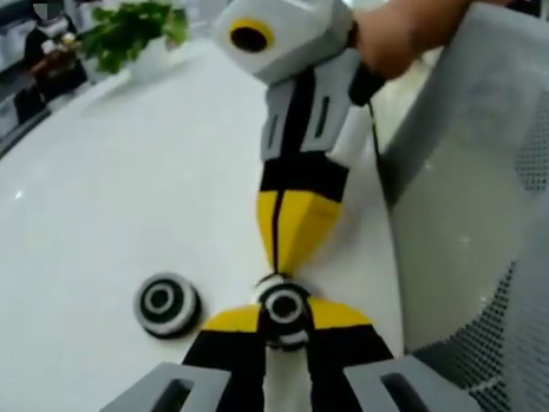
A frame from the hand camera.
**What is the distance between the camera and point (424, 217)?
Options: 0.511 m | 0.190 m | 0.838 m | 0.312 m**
0.190 m

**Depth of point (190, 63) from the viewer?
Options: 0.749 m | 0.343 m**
0.749 m

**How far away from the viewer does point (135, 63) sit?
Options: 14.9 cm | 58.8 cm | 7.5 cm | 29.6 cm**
58.8 cm

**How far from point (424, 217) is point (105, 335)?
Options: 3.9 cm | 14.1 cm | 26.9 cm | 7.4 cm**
26.9 cm

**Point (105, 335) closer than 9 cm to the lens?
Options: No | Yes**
No

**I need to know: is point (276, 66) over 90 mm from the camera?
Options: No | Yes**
Yes

